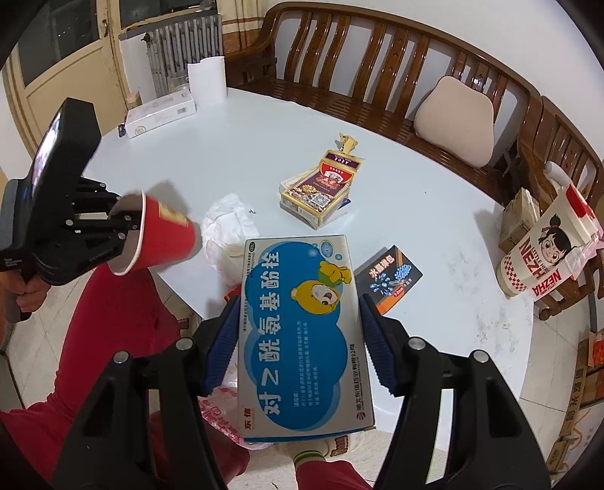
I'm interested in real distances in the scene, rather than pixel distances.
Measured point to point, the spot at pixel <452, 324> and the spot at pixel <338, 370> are 22.9 cm apart.
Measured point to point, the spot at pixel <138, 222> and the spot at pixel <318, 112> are 47.2 cm apart.
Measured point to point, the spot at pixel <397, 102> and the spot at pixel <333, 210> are 110.8 cm apart.
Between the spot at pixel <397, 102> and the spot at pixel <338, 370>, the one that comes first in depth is the spot at pixel <338, 370>.
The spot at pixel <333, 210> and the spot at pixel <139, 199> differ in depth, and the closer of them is the spot at pixel <139, 199>.
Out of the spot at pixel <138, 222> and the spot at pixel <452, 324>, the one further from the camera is the spot at pixel <452, 324>.
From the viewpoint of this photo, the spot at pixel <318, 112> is 49.5 cm away.
